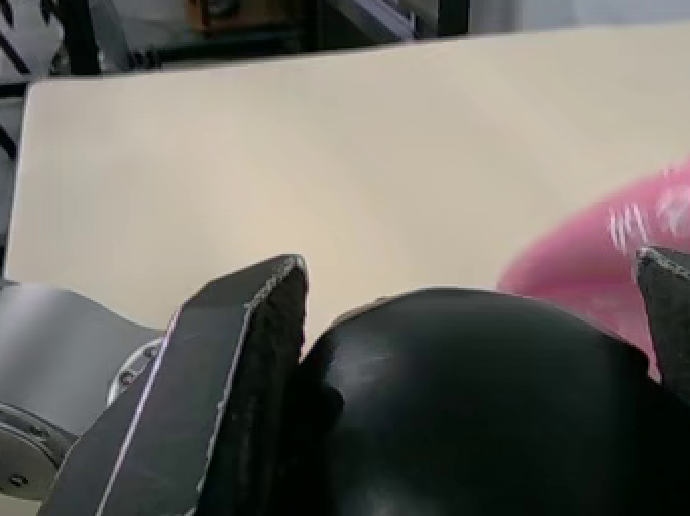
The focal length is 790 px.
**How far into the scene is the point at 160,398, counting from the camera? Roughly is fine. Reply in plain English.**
It's roughly 69 millimetres from the lens.

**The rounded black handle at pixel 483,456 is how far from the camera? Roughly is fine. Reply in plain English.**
The camera is 70 millimetres from the rounded black handle at pixel 483,456.

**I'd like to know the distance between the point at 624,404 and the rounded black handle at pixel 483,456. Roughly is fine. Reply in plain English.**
The distance is about 17 millimetres.

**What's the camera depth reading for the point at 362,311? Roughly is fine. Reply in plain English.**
The camera is 93 millimetres from the point at 362,311.

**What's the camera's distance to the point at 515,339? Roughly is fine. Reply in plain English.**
Maybe 81 millimetres.

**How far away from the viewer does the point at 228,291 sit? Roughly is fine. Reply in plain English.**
I'd estimate 83 millimetres.

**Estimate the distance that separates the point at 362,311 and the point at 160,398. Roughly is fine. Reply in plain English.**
Estimated: 31 millimetres.

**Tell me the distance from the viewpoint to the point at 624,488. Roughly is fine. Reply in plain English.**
About 71 millimetres from the camera.

